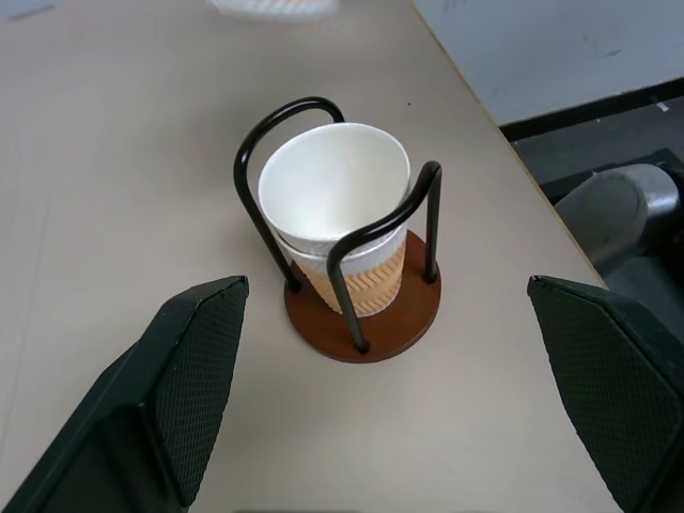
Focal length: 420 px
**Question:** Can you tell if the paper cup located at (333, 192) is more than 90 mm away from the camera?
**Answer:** Yes

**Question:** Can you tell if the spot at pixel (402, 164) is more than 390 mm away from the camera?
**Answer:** No

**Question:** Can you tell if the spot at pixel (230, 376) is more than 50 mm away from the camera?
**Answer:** Yes

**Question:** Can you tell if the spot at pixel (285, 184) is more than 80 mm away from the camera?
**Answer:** Yes

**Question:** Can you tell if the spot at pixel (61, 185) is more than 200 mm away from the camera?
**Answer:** Yes

